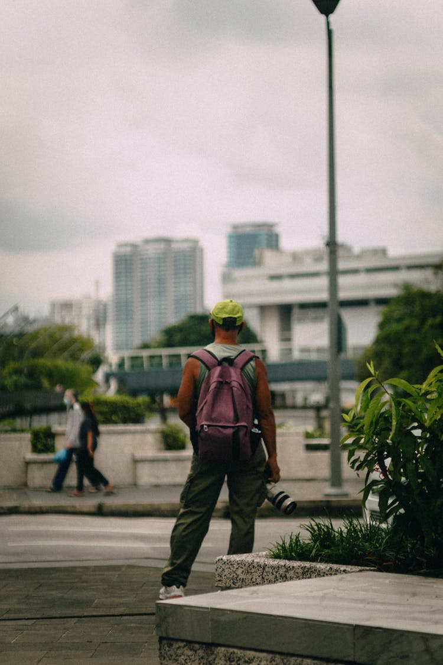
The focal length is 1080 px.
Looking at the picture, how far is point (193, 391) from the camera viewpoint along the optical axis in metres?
6.36

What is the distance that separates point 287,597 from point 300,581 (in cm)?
46

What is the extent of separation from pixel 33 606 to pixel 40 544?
12.9ft

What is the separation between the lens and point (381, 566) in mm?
5199

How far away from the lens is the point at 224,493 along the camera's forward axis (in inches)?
657

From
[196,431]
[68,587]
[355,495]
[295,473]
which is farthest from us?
[295,473]

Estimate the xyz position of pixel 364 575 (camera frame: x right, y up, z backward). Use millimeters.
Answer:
(658, -1115, -4945)

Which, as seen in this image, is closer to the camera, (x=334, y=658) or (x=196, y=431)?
(x=334, y=658)

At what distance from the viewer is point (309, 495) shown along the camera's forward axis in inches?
643

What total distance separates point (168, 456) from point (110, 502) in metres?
3.42

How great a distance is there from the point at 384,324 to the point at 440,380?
73441mm

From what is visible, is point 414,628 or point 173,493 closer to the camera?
point 414,628

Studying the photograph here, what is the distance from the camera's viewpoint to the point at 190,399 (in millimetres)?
6363

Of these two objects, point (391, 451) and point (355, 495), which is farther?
point (355, 495)

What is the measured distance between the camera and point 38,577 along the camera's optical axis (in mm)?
8430

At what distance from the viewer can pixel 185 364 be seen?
21.1 ft

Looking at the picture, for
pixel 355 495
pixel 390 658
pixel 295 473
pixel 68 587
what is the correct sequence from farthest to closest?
pixel 295 473 > pixel 355 495 > pixel 68 587 > pixel 390 658

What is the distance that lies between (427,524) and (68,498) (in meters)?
11.3

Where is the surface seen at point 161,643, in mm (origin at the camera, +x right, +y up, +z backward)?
(-248, -1283, -4449)

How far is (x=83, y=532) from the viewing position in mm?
11992

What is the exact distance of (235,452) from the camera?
239 inches

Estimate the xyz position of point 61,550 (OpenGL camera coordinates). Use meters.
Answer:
(-1.55, -2.11, -10.45)

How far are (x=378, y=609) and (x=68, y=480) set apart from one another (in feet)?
45.9
